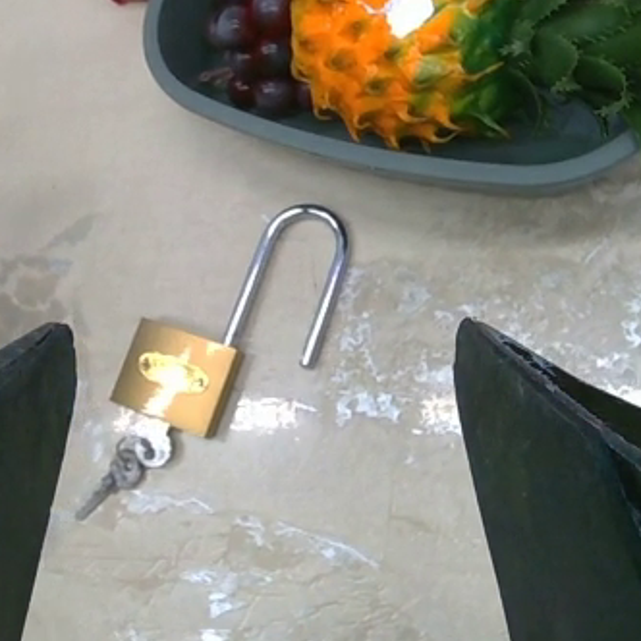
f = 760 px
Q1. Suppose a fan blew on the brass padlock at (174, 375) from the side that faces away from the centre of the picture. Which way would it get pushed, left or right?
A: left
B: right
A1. B: right

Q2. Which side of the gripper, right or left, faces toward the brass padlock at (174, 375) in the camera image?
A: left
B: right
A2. A: left

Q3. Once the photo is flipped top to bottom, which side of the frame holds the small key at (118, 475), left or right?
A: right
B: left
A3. B: left

